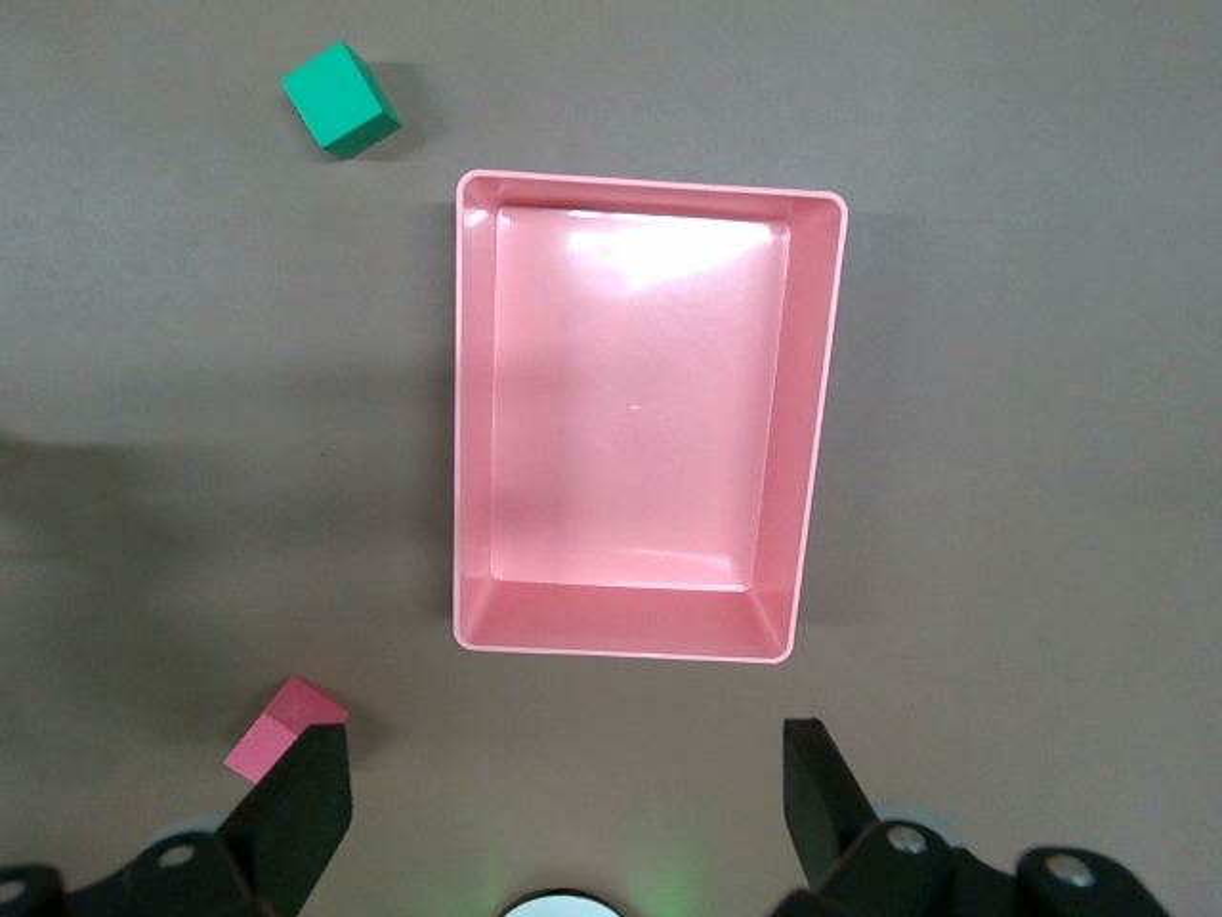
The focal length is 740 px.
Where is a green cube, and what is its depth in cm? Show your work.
Position in the image: (346, 109)
Endpoints: (305, 124), (377, 80)
Size in the image = √((377 - 305)² + (124 - 80)²) = 84 px
True size ≈ 5.6 cm
Distance = focal length · true size / size in the image = 740 · 5.6 / 84 = 49.3 cm
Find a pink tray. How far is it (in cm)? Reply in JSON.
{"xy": [646, 319], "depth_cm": 56.5}
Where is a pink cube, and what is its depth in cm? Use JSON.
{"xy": [298, 707], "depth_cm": 61.5}
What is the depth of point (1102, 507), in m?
0.605
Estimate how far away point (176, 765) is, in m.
0.659
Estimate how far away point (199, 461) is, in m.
0.589
